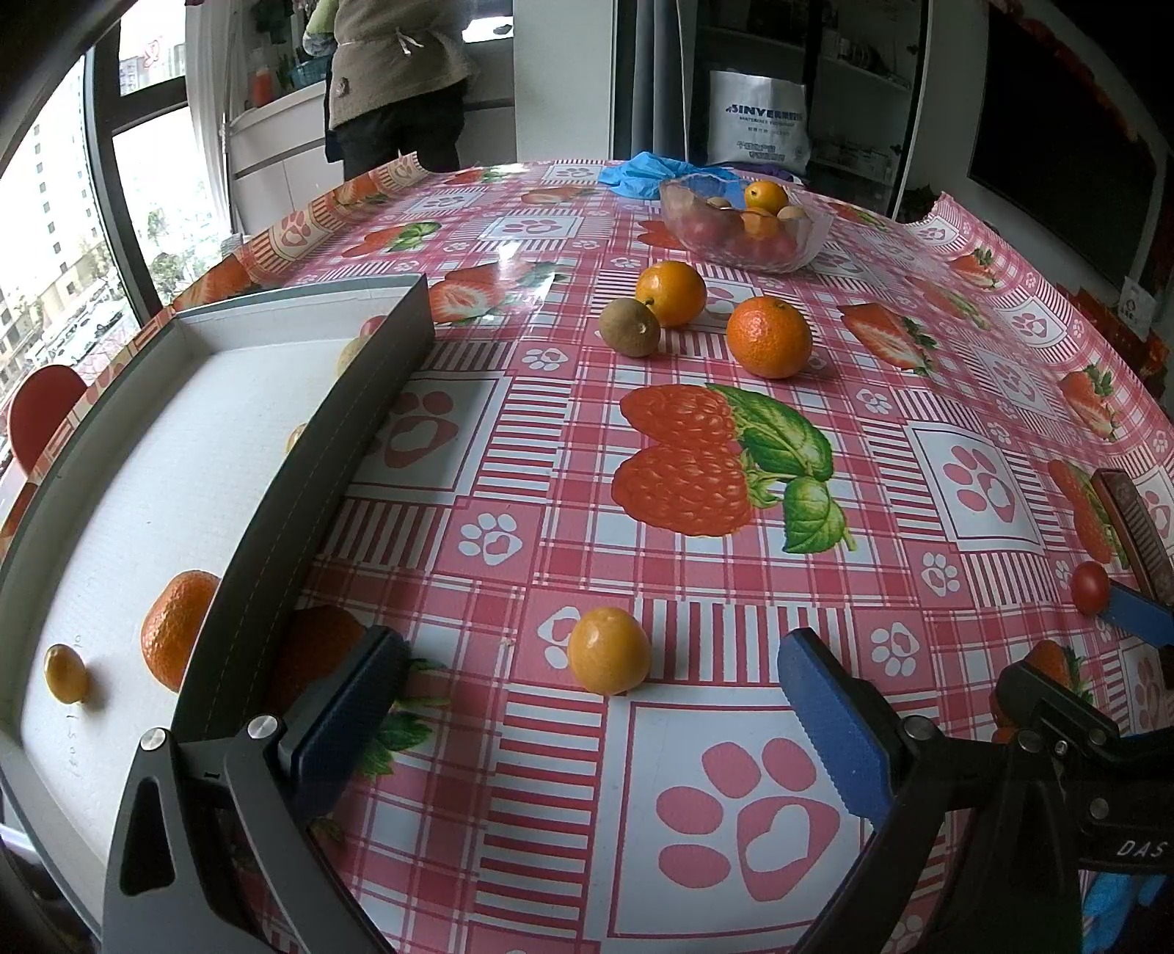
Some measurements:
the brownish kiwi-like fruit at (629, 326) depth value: 17.8 centimetres.
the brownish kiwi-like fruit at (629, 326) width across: 2.6 centimetres.
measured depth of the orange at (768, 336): 16.7 centimetres.
